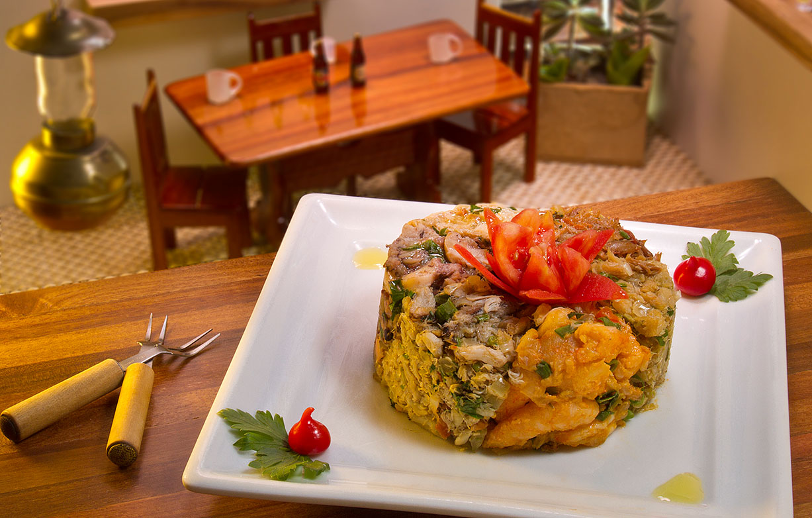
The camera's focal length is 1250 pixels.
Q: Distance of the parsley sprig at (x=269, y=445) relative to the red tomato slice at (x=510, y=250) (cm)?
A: about 13.8 cm
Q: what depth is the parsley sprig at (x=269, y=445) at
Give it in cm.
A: about 52.0 cm
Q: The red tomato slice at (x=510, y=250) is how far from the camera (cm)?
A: about 56.2 cm
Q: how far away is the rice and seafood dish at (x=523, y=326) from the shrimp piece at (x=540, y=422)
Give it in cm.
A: about 4.2 cm
